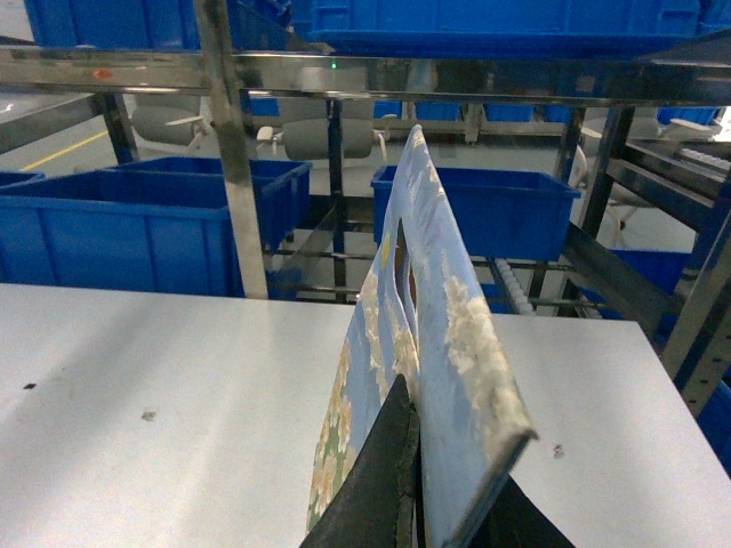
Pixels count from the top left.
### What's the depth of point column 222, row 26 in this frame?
19.8 inches

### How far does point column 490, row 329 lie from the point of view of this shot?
2.8 inches

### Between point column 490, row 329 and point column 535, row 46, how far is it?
20.9 inches

